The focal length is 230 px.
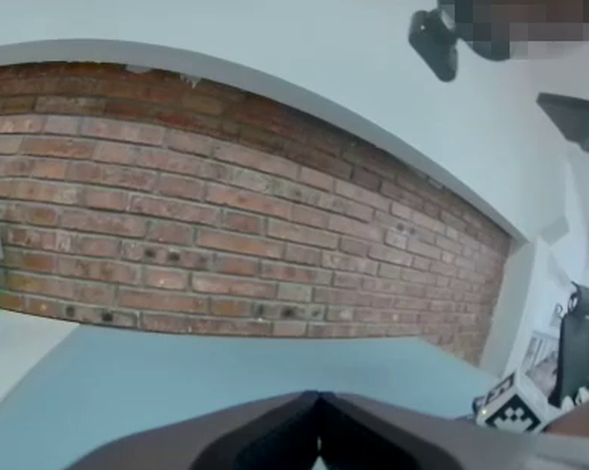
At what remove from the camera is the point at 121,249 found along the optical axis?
19.96 inches

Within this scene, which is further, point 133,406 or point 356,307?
point 356,307

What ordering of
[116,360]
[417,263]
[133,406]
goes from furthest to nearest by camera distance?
[417,263] > [116,360] > [133,406]

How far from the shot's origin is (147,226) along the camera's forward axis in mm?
530

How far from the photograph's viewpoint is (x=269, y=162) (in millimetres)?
636

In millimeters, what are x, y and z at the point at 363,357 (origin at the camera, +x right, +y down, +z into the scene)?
(204, 360, 600)

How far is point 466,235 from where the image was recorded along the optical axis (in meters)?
0.983

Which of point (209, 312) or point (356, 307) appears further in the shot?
point (356, 307)

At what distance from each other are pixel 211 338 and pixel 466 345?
4.613 feet

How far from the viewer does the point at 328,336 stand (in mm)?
711

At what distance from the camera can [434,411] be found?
35.8cm

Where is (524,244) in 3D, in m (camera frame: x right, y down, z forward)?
(1.502, -0.011, 1.126)

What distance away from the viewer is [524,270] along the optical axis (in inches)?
42.77

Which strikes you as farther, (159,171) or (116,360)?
(159,171)

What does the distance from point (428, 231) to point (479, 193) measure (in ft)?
0.906

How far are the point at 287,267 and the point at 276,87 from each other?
0.468 m

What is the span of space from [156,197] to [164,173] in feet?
0.203

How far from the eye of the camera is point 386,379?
0.491 m

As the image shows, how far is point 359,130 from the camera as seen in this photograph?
64.8cm

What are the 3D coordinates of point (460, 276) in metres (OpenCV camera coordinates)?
(0.828, 0.182, 0.981)

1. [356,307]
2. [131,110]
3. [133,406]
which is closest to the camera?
[133,406]

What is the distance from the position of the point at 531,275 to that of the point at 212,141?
71.56 inches

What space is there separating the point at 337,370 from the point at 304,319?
0.201 metres
